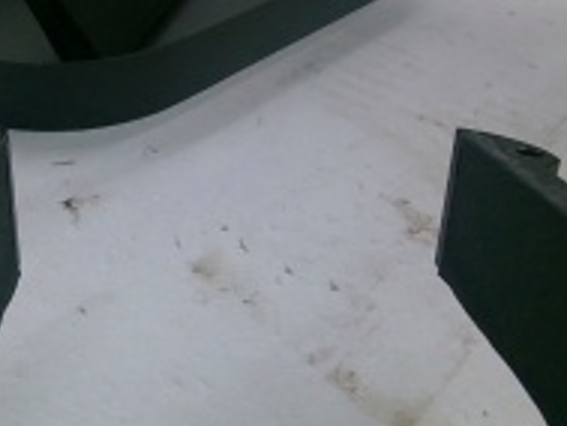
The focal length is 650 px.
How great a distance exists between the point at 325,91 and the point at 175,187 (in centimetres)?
9.1

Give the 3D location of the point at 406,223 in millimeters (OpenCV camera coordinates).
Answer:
(40, 3, 228)

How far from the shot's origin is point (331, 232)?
8.64 inches

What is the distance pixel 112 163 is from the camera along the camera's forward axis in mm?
227

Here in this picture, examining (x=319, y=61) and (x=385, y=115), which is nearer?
(x=385, y=115)

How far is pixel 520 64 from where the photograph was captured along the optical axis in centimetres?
32.1

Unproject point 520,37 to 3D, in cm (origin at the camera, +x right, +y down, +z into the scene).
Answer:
(11.6, -8.8, 34.2)

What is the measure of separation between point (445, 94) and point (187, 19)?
0.124 m

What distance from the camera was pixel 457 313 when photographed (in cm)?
20.3

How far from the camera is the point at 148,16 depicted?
287 millimetres

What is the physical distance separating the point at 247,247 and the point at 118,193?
48mm

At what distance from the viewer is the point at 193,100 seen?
0.263 metres

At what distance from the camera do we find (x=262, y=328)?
0.187 metres

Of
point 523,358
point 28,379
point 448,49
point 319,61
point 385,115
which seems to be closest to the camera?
point 523,358

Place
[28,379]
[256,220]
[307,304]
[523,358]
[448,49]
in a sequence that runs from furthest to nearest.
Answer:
[448,49] > [256,220] > [307,304] > [28,379] > [523,358]

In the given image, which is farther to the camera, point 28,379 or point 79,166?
point 79,166

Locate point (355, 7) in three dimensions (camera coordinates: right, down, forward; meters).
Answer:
(0.036, -0.106, 0.338)

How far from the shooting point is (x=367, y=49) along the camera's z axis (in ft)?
1.025

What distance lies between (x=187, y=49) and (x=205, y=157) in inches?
1.73

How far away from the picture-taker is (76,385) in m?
0.164

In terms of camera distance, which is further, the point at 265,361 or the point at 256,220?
the point at 256,220

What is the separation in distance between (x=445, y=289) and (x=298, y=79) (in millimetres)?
118
